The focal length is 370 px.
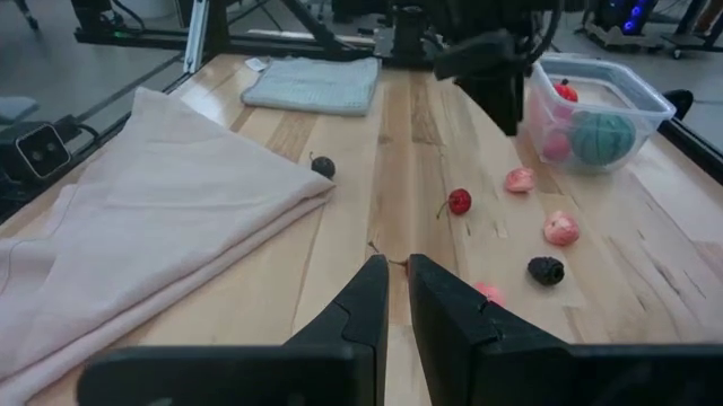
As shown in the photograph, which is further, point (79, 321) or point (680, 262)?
point (680, 262)

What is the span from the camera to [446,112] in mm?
535

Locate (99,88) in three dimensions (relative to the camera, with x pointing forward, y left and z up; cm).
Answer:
(252.9, 183.8, 81.5)

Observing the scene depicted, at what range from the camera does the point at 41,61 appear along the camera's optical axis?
285.9cm

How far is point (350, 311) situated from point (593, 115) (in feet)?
1.32

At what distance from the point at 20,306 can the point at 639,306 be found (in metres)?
0.43

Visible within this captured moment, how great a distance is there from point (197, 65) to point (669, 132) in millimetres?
730

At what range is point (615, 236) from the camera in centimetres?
33.9

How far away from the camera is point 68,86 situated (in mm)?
2537

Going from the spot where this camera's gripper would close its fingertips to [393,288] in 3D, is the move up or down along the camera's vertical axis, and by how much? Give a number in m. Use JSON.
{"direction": "down", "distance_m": 0.045}

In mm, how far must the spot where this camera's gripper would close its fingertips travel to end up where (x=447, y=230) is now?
235

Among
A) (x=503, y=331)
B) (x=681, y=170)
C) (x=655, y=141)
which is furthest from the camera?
(x=655, y=141)

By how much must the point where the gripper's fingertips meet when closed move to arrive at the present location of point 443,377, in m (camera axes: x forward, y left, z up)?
(-0.032, -0.006, -0.018)

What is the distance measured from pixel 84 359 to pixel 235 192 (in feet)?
0.58

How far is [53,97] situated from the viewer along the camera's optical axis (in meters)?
2.39

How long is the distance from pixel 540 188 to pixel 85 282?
0.42 meters

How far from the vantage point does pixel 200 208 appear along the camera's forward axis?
0.33m

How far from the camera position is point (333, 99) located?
0.52m

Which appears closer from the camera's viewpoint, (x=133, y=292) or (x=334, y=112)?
(x=133, y=292)

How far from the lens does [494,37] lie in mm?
249

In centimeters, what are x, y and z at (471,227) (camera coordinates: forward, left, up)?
(34.1, -10.1, -2.1)

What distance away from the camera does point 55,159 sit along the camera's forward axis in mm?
361

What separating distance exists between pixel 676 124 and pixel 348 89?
0.46 meters

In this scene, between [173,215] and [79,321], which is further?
[173,215]

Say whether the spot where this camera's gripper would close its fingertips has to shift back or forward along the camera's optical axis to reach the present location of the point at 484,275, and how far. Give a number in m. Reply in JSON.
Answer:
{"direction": "forward", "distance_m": 0.185}

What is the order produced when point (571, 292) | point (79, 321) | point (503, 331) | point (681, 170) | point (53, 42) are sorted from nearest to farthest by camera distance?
point (503, 331) → point (79, 321) → point (571, 292) → point (681, 170) → point (53, 42)

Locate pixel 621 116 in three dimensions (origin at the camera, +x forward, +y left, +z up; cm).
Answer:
(36.9, -26.3, 9.0)
